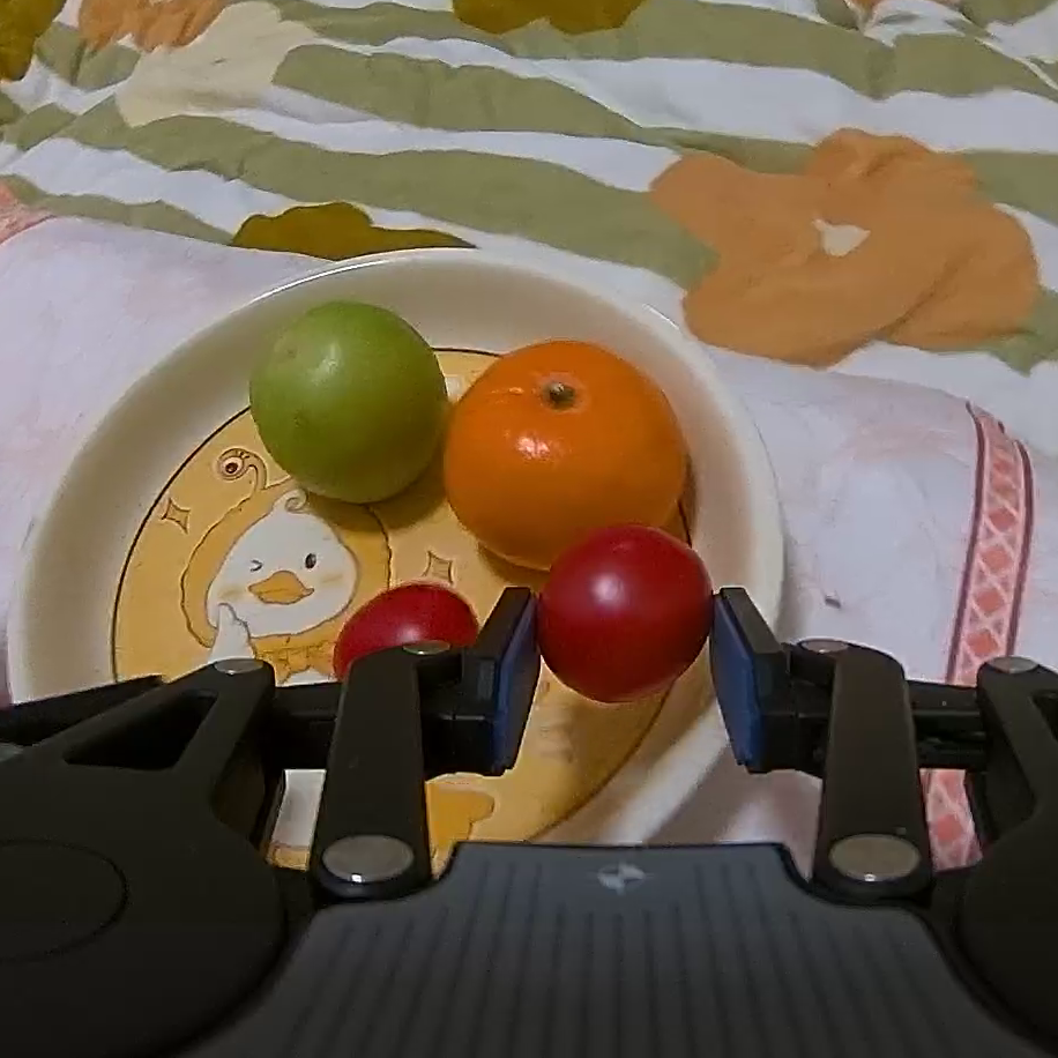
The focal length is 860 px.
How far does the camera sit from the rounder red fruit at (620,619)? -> 13.1 centimetres
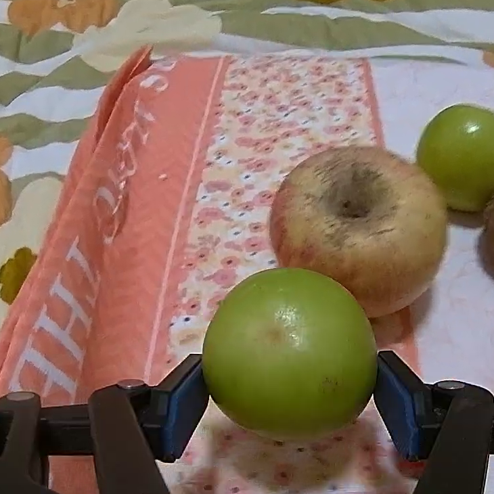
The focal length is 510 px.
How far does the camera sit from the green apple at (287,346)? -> 12.5 centimetres
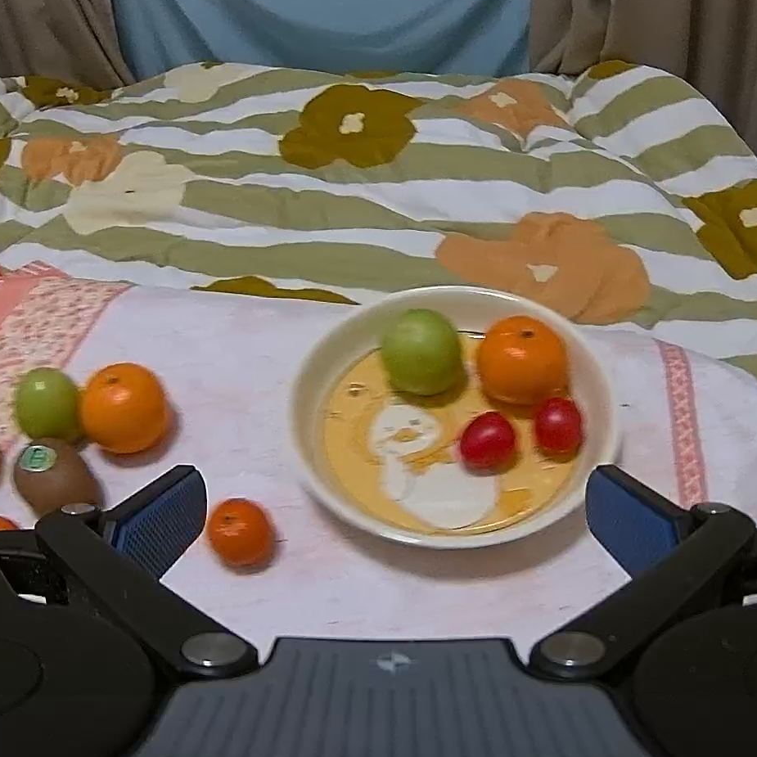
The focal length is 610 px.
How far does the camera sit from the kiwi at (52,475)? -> 31.6 centimetres
